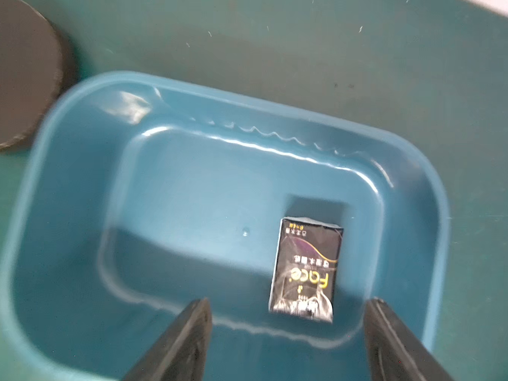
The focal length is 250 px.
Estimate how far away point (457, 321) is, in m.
0.213
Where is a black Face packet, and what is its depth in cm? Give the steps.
Position in the image: (310, 239)
Endpoints: (276, 263), (335, 273)
Size in pixels = sqrt((335 - 276)**2 + (273 - 263)**2) = 60 px
Actual size ~ 4.3 cm
Distance from the camera = focal length * actual size / size in pixels = 250 * 4.3 / 60 = 17.9 cm
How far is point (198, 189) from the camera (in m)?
0.218
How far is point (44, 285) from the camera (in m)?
0.161
